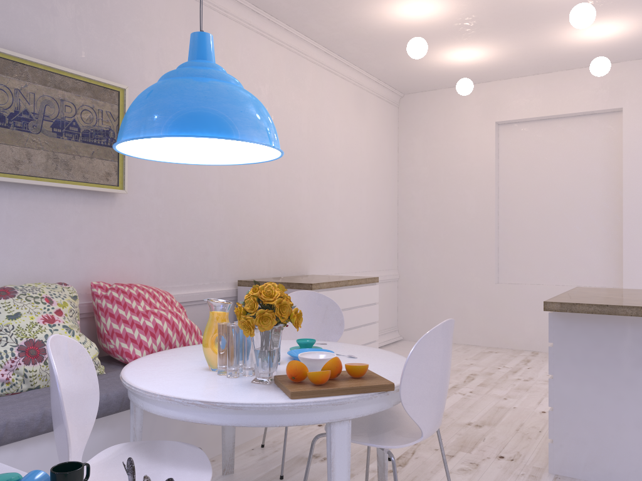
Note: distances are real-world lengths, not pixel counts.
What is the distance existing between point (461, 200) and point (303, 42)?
2.59 metres

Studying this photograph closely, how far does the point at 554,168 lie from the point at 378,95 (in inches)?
81.0

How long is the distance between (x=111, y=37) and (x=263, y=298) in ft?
7.26

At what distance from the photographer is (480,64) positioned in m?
5.59

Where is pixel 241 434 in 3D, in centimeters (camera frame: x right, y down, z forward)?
(-44, 107, 306)

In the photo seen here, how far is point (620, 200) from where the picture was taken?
5.58 metres

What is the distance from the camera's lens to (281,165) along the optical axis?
15.3 feet

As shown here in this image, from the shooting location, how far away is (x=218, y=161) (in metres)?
2.17

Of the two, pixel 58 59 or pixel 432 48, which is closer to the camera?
pixel 58 59

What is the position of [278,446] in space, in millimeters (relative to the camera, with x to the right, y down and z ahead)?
(-235, 1126, 3040)

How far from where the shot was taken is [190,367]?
2110 mm

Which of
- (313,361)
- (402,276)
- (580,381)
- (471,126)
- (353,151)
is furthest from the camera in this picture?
(402,276)

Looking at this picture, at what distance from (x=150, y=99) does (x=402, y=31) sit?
3542 millimetres

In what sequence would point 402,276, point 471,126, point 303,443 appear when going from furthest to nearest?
point 402,276
point 471,126
point 303,443

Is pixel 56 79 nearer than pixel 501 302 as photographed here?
Yes

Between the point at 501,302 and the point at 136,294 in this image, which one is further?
the point at 501,302

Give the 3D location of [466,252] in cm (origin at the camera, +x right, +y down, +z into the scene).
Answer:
(163, 13, 626)

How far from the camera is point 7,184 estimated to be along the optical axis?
2.71 meters

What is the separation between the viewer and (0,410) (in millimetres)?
2049

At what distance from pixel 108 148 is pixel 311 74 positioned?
8.03 ft

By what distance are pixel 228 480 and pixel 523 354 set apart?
157 inches

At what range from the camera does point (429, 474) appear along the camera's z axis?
2672mm

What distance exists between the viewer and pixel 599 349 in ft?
8.48
